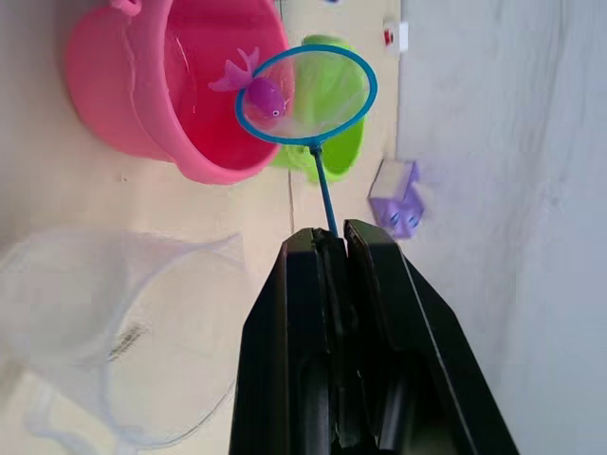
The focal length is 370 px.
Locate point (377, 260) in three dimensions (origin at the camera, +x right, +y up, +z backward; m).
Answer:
(0.014, -0.007, -0.069)

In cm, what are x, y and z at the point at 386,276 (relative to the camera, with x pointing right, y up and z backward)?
(1.4, -0.9, -6.6)

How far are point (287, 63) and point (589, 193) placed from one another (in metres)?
0.671

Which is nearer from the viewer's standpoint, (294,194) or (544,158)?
(294,194)

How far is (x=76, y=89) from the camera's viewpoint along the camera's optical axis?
7.95 inches

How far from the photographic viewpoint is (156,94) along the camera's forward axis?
0.550 ft

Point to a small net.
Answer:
(306, 92)

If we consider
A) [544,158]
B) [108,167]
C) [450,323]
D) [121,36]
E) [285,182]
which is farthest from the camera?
[544,158]

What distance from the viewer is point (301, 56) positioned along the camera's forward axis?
20.1cm

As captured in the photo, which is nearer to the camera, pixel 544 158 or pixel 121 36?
pixel 121 36

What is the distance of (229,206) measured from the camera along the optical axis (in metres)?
0.344

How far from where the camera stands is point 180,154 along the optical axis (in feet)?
0.600

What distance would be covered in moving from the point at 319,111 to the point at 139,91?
8.9 cm

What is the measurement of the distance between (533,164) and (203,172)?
2.205ft

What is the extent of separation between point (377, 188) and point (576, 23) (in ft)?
1.285

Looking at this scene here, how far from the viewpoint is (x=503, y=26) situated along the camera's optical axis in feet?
2.027

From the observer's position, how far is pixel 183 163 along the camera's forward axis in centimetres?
18.7

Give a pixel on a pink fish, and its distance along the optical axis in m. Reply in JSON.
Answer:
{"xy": [254, 90], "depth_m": 0.204}

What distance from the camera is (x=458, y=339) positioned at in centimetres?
6.1
